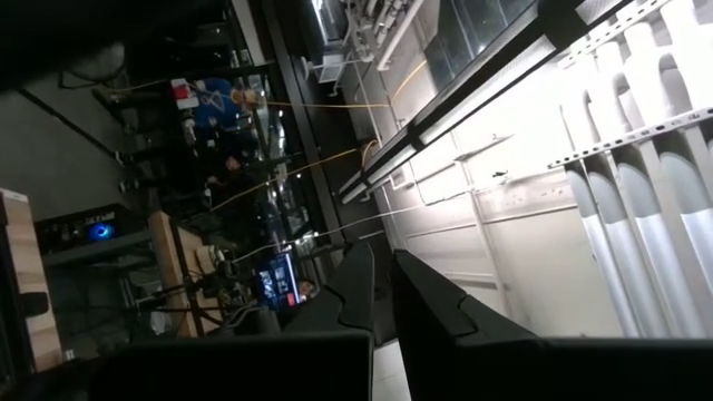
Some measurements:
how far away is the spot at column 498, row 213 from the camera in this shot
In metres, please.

3.0 m.

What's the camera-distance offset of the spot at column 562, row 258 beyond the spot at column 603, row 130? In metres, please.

0.9 m.

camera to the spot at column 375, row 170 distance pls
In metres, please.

3.3 m.

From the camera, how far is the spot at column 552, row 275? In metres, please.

2.6 m.

